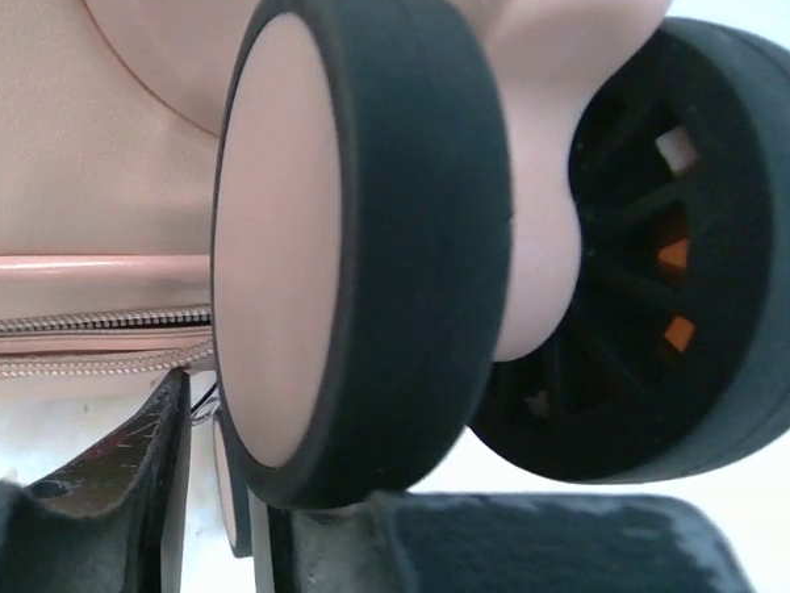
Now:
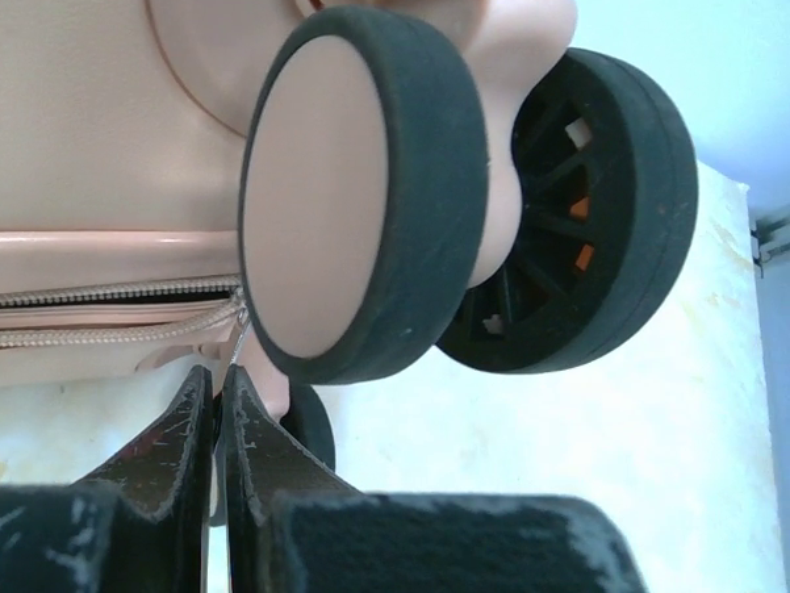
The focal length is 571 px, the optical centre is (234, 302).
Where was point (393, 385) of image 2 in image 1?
hidden
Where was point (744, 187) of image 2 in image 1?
out of view
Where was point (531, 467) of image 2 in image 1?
hidden
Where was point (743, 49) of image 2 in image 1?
out of view
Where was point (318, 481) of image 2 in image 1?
on the gripper
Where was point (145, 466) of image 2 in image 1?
on the gripper
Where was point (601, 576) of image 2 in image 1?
on the gripper
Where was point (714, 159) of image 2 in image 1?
out of view
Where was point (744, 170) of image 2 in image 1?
out of view
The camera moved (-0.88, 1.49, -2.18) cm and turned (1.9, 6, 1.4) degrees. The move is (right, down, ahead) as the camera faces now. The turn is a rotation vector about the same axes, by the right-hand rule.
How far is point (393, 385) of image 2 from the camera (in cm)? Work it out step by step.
In image 1: hidden, so can't triangulate
Depth by eye ≈ 29.9 cm
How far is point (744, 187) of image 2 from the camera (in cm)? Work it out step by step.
In image 1: out of view, so can't triangulate
Depth by eye ≈ 46.5 cm
